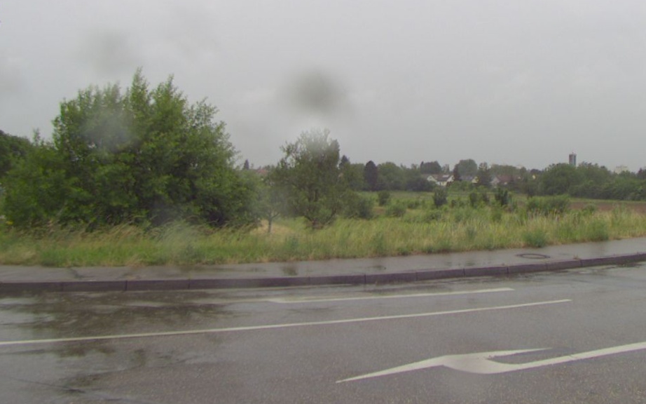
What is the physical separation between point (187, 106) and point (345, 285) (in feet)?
53.0

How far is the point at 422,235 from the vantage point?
16787mm

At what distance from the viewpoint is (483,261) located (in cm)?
1592

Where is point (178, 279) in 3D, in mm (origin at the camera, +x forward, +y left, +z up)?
(11526, 2360, -1220)

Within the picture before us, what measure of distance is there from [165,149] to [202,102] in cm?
374

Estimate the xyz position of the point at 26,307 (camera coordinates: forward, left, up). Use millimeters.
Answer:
(9305, 3886, -1329)

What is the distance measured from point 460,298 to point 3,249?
1014 centimetres

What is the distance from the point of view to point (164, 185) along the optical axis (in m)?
21.2

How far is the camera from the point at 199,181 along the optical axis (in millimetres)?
21549

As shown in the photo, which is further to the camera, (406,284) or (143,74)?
(143,74)

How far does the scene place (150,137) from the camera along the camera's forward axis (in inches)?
853

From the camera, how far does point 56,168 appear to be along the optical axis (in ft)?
77.5

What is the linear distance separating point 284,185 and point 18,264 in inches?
1380

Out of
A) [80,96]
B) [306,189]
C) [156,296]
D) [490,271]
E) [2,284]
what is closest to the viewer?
[156,296]

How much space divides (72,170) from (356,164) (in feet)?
96.1

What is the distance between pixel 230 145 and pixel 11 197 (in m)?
7.75

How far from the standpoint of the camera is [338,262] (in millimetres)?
13364

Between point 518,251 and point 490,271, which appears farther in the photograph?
point 518,251

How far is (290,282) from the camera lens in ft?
38.9

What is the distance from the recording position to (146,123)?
69.0ft

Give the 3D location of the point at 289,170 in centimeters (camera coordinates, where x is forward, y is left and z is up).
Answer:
(4850, 235, 217)

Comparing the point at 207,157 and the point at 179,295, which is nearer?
the point at 179,295

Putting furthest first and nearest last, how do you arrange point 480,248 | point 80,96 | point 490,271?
point 80,96, point 480,248, point 490,271
